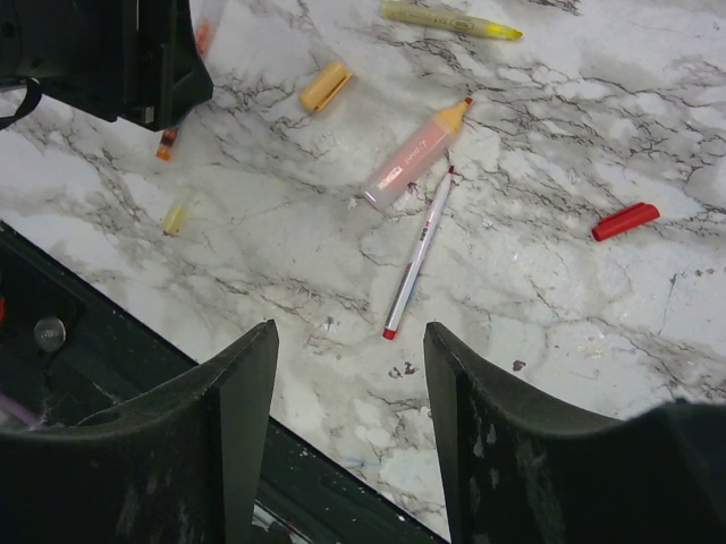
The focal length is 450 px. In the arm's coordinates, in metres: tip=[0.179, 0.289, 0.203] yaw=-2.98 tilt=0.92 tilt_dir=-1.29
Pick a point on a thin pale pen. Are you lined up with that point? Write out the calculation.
Thin pale pen: at (419, 255)
Where the gripper would land if it went straight down: (397, 312)
Gap right in the image ~ 0.016 m
Gap up in the image ~ 0.042 m
Image right, in the arm's axes = (cos(yaw), sin(yaw)) = (cos(-2.98), sin(-2.98)) = (-0.987, -0.161)
Image up, in the arm's axes = (-sin(yaw), cos(yaw)) = (0.161, -0.987)
Move = gap right * image right + gap up * image up = 0.016 * (-0.987, -0.161) + 0.042 * (0.161, -0.987) = (-0.009, -0.044) m
New position = tip + move = (0.179, 0.289) + (-0.009, -0.044) = (0.170, 0.245) m
Length of the move = sqrt((-0.009)**2 + (-0.044)**2) = 0.045 m
Lined up (within 0.02 m)? 0.045 >= 0.02, so no
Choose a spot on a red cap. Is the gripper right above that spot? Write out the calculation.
Red cap: at (624, 221)
Where the gripper would land if it went straight down: (397, 312)
Gap right in the image ~ 0.157 m
Gap up in the image ~ 0.062 m
Image right, in the arm's axes = (cos(yaw), sin(yaw)) = (cos(-2.98), sin(-2.98)) = (-0.987, -0.161)
Image up, in the arm's axes = (-sin(yaw), cos(yaw)) = (0.161, -0.987)
Move = gap right * image right + gap up * image up = 0.157 * (-0.987, -0.161) + 0.062 * (0.161, -0.987) = (-0.145, -0.086) m
New position = tip + move = (0.179, 0.289) + (-0.145, -0.086) = (0.034, 0.203) m
Length of the move = sqrt((-0.145)**2 + (-0.086)**2) = 0.169 m
Lined up (within 0.02 m)? 0.169 >= 0.02, so no
